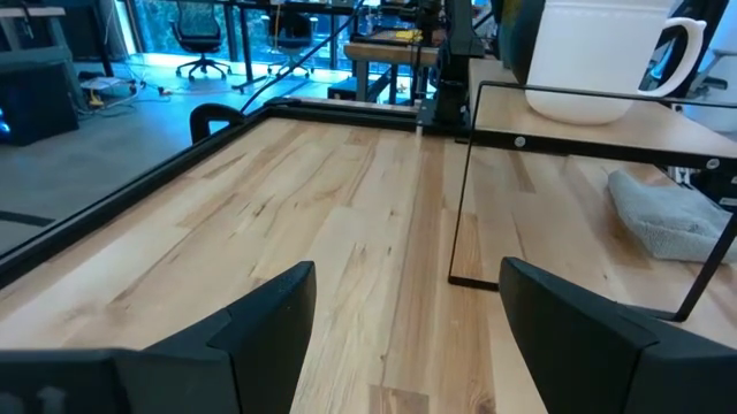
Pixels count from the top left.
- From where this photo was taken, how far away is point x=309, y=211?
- Around 45.6 centimeters.
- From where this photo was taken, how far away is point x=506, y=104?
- Around 36.2 centimeters.
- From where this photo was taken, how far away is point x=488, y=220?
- Around 46.1 centimeters.
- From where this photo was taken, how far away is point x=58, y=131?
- Around 291.2 centimeters.
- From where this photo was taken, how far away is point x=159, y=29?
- Around 447.7 centimeters.
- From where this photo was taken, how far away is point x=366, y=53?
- Around 196.6 centimeters.
